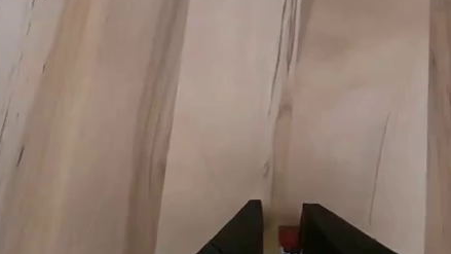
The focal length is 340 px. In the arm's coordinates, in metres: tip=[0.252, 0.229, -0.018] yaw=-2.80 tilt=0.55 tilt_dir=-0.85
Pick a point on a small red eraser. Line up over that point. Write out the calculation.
Small red eraser: at (290, 231)
Spot straight below the gripper: (286, 214)
Gap right in the picture ≈ 0.002 m
Gap up in the picture ≈ -0.005 m
Picture right, in the arm's axes = (cos(yaw), sin(yaw)) = (cos(-2.80), sin(-2.80)) = (-0.942, -0.335)
Picture up, in the arm's axes = (-sin(yaw), cos(yaw)) = (0.335, -0.942)
Move = gap right × picture right + gap up × picture up = 0.002 × (-0.942, -0.335) + (-0.005) × (0.335, -0.942) = (-0.004, 0.004) m
New position = tip + move = (0.252, 0.229) + (-0.004, 0.004) = (0.248, 0.233) m
Distance to move = √((-0.004)² + 0.004²) = 0.006 m
Lined up to begin with (within 0.02 m)? 0.006 < 0.02, so yes
